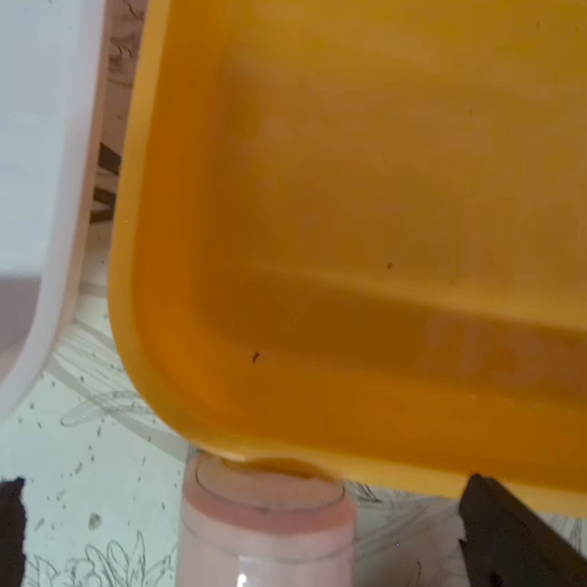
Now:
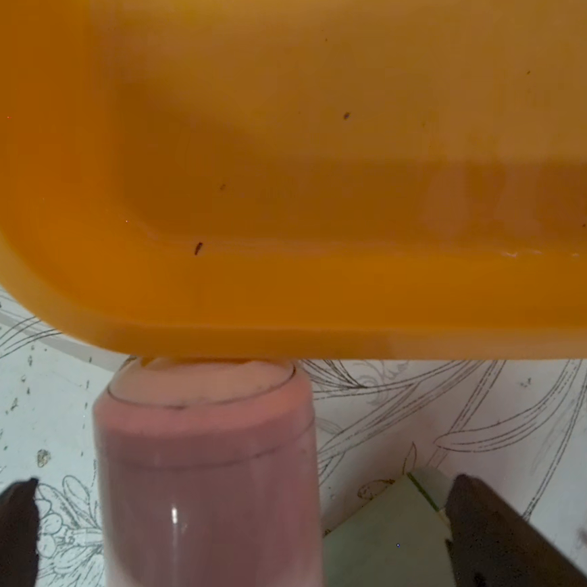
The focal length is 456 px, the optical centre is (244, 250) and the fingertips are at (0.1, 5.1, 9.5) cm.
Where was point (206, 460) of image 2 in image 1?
[281, 558]
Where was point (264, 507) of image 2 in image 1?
out of view
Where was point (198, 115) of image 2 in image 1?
[270, 245]
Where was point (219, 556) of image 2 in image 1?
out of view
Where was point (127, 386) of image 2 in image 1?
[216, 481]
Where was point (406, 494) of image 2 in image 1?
out of view
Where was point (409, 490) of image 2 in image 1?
out of view
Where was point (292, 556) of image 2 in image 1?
out of view
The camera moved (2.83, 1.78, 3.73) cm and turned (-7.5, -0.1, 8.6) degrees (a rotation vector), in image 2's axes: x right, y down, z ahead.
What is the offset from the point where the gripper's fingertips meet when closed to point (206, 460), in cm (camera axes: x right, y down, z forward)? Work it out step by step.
Same point in image 1: (281, 558)
Lens distortion: small
Without the rotation = (281, 558) rotated by (7.5, 0.1, -8.6) degrees = (317, 470)
Shift in x = 317 - 206 = 111 px
Pixels from centre = 317 - 244 = 73 px
Depth = (focal length * move right - pixels from centre * move ahead) / shift = (456 * 2.83 - 73 * 3.73) / 111 = (1290.48 - 272.29) / 111 = 1018.19 / 111 = 9.2 cm
Right of the camera ≈ -0.8 cm
Down from the camera ≈ 4.0 cm
From the fingertips = (right, down, depth) - fingertips = (-0.8, 4.0, 9.2) - (0.1, 5.1, 9.5) = (-0.9, -1.1, -0.3) cm
Between the fingers? maybe
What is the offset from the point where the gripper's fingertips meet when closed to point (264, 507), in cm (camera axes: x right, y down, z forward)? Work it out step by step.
Same point in image 1: out of view, so can't triangulate
Depth by eye ≈ 9.8 cm
Right of the camera ≈ 0.4 cm
Down from the camera ≈ 5.2 cm
From the fingertips = (right, down, depth) - fingertips = (0.4, 5.2, 9.8) - (0.1, 5.1, 9.5) = (0.3, 0.1, 0.3) cm
Between the fingers? yes
